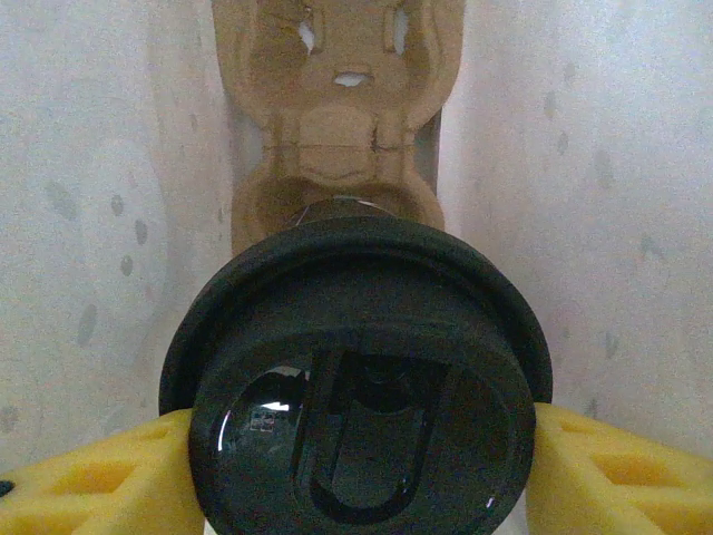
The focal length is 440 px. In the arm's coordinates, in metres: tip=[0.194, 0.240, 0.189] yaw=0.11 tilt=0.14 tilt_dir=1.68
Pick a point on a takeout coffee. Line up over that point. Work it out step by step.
Takeout coffee: at (362, 390)
Where the gripper would land: (362, 432)
Error right in the picture ≈ 0.000 m
Error up in the picture ≈ 0.019 m
Picture right, in the arm's axes = (cos(yaw), sin(yaw)) = (cos(0.11), sin(0.11)) = (0.994, 0.110)
Picture up, in the arm's axes = (-sin(yaw), cos(yaw)) = (-0.110, 0.994)
Move = error right * picture right + error up * picture up = 0.000 * (0.994, 0.110) + 0.019 * (-0.110, 0.994) = (-0.002, 0.019) m
Target = tip + move = (0.194, 0.240) + (-0.002, 0.019) = (0.192, 0.259) m
Distance to move = sqrt((-0.002)^2 + 0.019^2) = 0.019 m
Already lined up (within 0.02 m)? 0.019 < 0.02, so yes
